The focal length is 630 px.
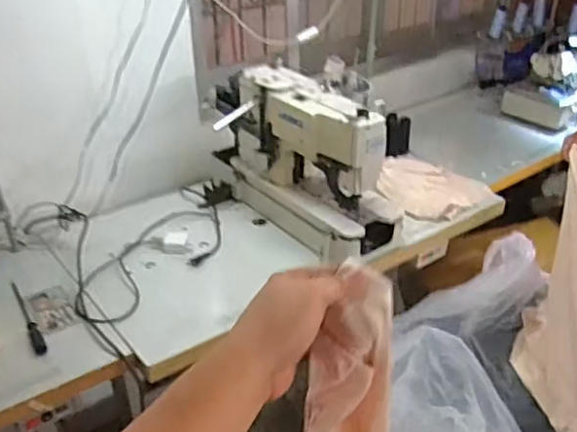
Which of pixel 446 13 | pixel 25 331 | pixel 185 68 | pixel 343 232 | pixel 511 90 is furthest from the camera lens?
pixel 446 13

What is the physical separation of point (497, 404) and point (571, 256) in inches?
15.87

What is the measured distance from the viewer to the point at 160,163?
199.7 cm

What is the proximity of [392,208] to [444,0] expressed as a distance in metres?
1.392

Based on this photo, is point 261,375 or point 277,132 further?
point 277,132

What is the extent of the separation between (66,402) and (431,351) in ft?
2.595

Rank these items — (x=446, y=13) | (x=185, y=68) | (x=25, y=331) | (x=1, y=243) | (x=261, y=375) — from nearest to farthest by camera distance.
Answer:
(x=261, y=375) < (x=25, y=331) < (x=1, y=243) < (x=185, y=68) < (x=446, y=13)

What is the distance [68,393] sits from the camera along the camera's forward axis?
1173mm

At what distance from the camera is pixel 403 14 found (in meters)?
2.711

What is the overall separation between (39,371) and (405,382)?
0.753m

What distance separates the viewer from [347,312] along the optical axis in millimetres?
496

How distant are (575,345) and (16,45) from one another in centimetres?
146.3

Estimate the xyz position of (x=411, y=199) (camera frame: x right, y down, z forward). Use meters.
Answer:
(0.328, -0.040, 1.680)

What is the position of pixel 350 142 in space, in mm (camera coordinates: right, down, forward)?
(134, -153, 1354)

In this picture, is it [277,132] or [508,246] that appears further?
[508,246]

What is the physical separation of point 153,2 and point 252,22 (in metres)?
0.727

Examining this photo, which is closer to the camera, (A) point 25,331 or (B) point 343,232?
(A) point 25,331

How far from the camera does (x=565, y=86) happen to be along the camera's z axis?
220.0 cm

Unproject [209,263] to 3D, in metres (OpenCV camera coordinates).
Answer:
(-0.186, 0.114, 1.494)

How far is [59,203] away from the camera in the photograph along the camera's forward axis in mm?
1541

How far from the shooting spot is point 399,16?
8.915ft

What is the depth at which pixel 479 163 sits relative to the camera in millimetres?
2794

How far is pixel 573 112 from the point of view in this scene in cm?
225.7
